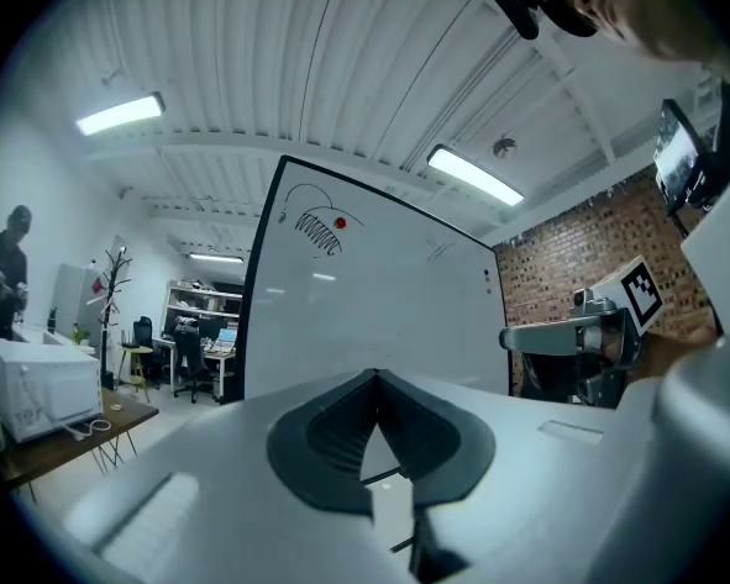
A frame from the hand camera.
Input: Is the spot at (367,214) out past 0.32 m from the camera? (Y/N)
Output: Y.
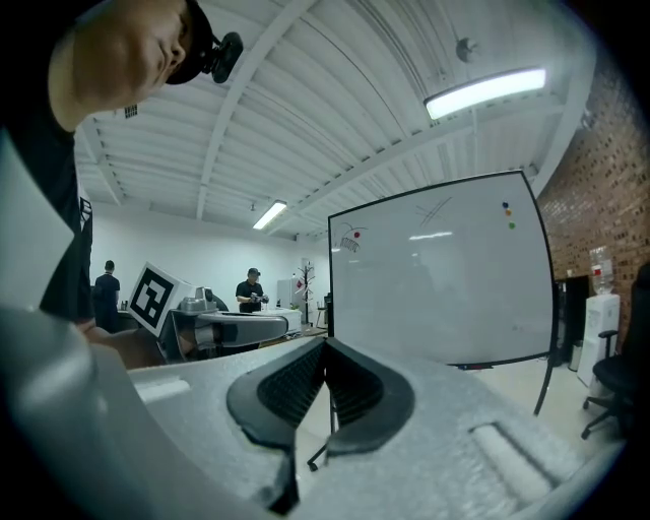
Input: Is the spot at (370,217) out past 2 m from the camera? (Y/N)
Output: N.
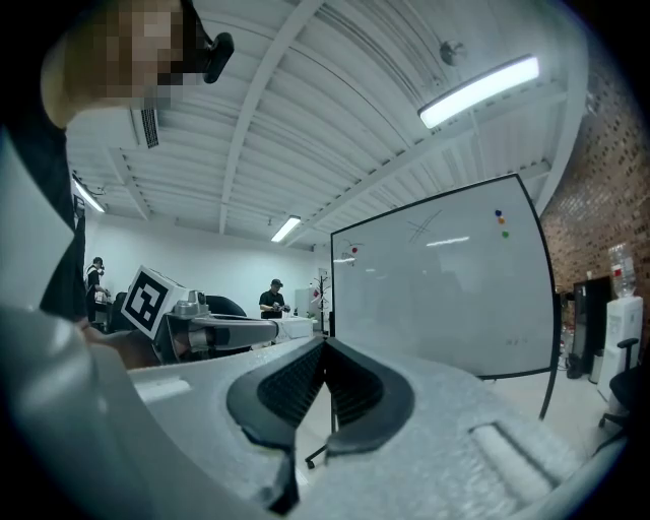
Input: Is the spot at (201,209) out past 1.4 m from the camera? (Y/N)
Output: Y.
